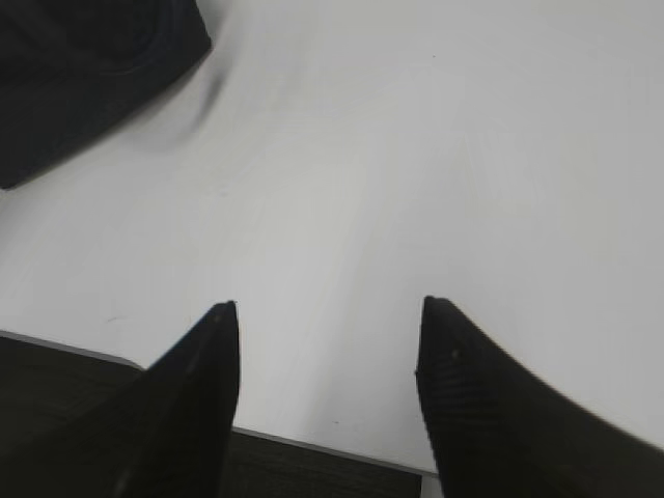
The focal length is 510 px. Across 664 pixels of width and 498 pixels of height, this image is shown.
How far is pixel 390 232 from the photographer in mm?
401

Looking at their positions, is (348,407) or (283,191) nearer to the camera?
(348,407)

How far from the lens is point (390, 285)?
375mm

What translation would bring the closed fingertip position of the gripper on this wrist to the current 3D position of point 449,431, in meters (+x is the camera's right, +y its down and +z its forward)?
(0.024, 0.013, -0.022)

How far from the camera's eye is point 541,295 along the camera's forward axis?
1.232 feet

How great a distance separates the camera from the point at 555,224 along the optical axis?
0.41m

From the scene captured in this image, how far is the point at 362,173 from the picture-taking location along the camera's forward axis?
43.4cm

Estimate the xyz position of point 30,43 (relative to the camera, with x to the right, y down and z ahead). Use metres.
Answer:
(-0.199, -0.122, 0.335)

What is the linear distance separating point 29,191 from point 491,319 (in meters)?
0.37

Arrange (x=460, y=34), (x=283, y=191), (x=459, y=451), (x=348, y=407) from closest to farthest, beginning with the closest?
(x=459, y=451), (x=348, y=407), (x=283, y=191), (x=460, y=34)

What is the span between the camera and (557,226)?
16.12 inches

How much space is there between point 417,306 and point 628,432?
0.15 metres

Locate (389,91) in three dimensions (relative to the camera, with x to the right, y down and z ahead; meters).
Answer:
(0.053, -0.133, 0.490)

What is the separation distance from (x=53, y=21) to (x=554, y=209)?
387 millimetres

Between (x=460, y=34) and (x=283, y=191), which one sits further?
(x=460, y=34)

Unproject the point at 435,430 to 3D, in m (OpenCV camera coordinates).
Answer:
(0.022, 0.043, 0.110)

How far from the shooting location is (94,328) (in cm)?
35.1

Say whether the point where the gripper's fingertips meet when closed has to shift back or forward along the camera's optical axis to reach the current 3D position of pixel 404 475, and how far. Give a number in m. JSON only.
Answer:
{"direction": "forward", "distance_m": 0.193}

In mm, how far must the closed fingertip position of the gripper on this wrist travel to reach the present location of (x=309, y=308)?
245

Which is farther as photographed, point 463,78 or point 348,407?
point 463,78

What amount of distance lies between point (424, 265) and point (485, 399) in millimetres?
310

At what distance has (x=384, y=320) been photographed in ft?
1.18

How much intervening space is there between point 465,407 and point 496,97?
1.483 feet

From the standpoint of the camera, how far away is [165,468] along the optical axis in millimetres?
71

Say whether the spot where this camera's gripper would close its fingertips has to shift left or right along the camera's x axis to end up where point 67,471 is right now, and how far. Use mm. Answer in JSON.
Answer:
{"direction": "left", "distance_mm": 30}

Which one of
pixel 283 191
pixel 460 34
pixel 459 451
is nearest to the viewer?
pixel 459 451

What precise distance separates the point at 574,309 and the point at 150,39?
0.38m
